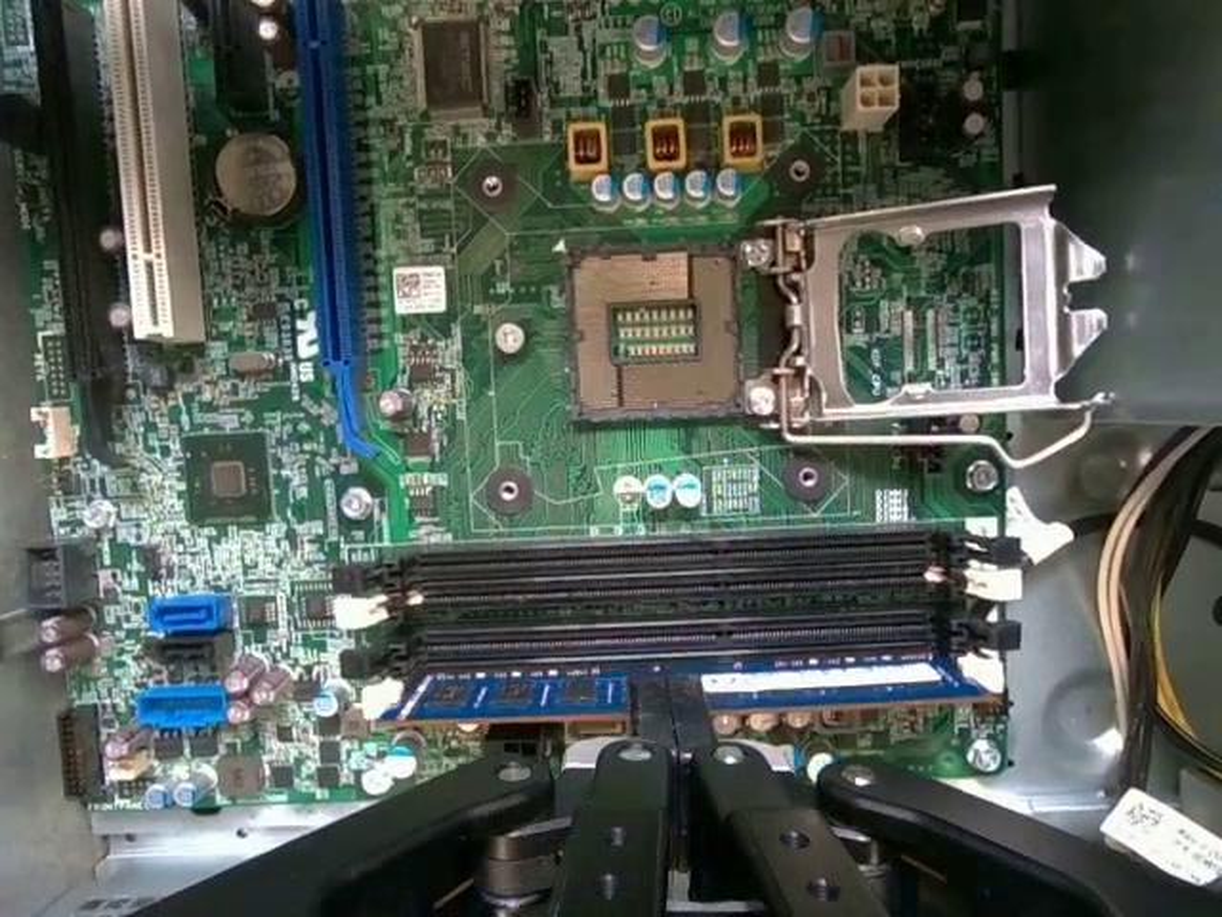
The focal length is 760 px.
With y measured upward from the image's bottom edge, which of the open processor socket or the ram comes first when sorting by y ascending?
a) the open processor socket b) the ram
b) the ram
In standard image coordinates, where y grows downward, which of the ram or the open processor socket has the smaller y value?
a) the open processor socket b) the ram
a) the open processor socket
